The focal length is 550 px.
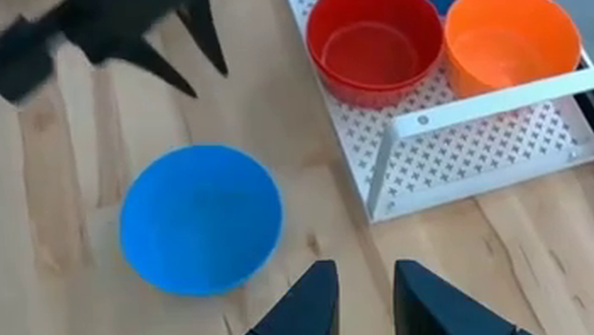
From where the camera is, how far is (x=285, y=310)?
0.082m

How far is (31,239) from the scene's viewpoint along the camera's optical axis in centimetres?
45.1

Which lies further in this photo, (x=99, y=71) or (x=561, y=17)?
(x=99, y=71)

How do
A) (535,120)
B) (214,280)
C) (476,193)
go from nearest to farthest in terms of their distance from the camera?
(214,280), (476,193), (535,120)

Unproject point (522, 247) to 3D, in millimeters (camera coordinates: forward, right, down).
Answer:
(442, 185, 66)

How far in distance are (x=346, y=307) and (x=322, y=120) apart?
0.556 feet

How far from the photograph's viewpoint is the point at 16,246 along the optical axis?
44.8cm

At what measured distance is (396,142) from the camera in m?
0.338

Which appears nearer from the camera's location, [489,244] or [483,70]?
[489,244]

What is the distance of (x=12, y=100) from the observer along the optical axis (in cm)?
29.8

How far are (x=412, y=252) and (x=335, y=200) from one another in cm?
7.7

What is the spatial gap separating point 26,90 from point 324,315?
270 millimetres

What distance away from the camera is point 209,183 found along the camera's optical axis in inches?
18.12

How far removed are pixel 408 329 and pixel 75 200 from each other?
423 millimetres

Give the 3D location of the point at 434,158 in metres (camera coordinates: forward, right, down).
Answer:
(0.478, 0.120, -0.008)

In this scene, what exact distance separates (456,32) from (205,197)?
0.272m

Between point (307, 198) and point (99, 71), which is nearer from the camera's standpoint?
point (307, 198)

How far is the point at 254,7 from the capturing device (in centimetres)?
56.2

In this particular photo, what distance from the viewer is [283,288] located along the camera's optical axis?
0.430 m

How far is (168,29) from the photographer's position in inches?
21.68

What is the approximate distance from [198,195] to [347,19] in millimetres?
215

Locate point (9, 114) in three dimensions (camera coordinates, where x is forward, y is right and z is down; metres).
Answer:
(0.507, -0.257, -0.047)

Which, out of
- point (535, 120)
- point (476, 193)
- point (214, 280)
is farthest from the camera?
point (535, 120)
